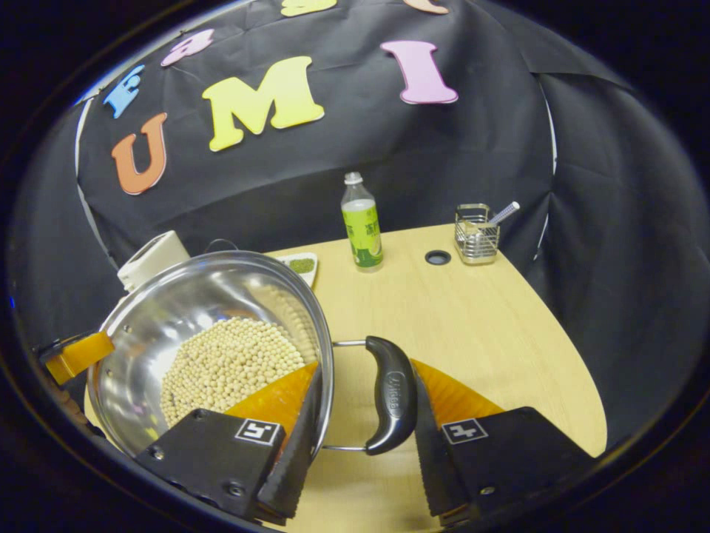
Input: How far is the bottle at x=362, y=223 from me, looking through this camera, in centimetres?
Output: 41.7
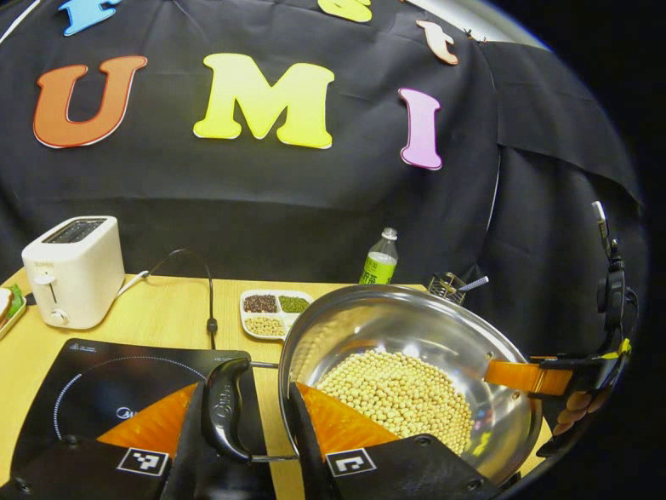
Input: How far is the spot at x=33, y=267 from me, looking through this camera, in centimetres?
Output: 20.5
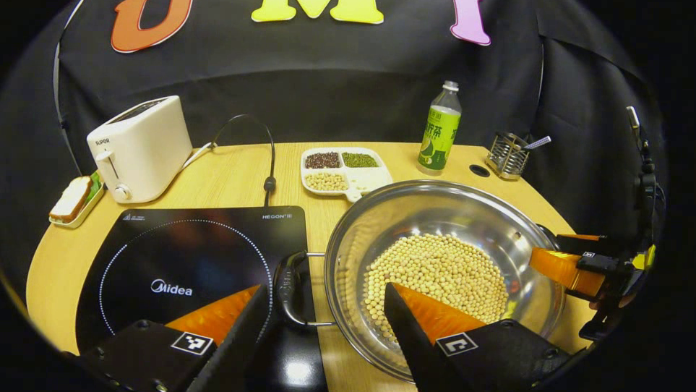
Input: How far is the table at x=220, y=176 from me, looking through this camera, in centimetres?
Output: 37.1
